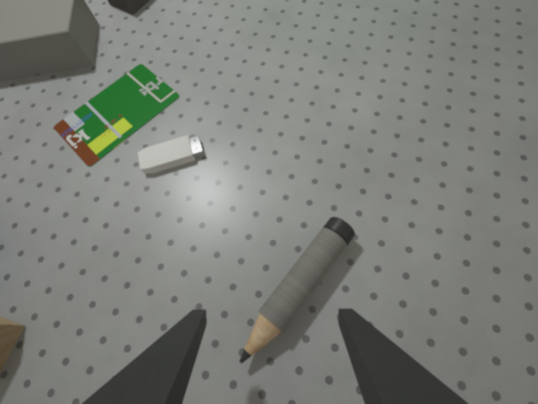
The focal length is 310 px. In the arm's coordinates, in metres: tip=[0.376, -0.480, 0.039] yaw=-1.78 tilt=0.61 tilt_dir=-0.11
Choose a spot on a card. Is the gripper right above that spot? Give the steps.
Card: pixel (115, 114)
Spot straight below the gripper: (276, 319)
Error right in the picture ≈ -0.122 m
Error up in the picture ≈ 0.151 m
Picture right, in the arm's axes = (cos(yaw), sin(yaw)) = (cos(-1.78), sin(-1.78)) = (-0.208, -0.978)
Picture up, in the arm's axes = (-sin(yaw), cos(yaw)) = (0.978, -0.208)
Move = error right × picture right + error up × picture up = -0.122 × (-0.208, -0.978) + 0.151 × (0.978, -0.208) = (0.173, 0.088) m
New position = tip + move = (0.376, -0.480) + (0.173, 0.088) = (0.549, -0.392) m
Length of the move = √(0.173² + 0.088²) = 0.194 m
Lined up (within 0.02 m)? 0.194 ≥ 0.02, so no
